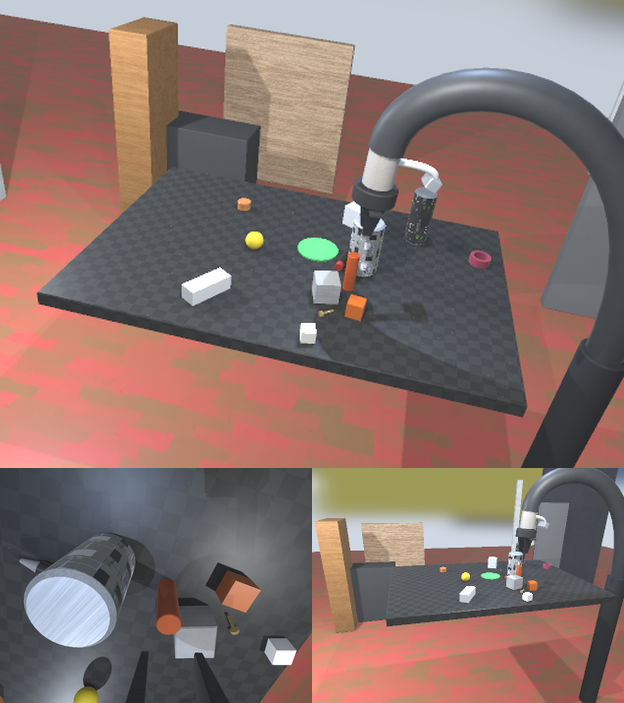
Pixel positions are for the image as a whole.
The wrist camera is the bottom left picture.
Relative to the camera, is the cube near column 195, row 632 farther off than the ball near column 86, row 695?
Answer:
No.
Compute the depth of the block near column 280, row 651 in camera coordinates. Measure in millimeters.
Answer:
274 millimeters.
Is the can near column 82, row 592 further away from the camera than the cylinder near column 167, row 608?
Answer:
No.
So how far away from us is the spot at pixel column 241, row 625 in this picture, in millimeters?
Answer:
290 millimeters.
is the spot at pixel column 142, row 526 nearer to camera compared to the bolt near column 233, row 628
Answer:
Yes.
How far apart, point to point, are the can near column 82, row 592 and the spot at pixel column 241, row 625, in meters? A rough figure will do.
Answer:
0.24 meters.
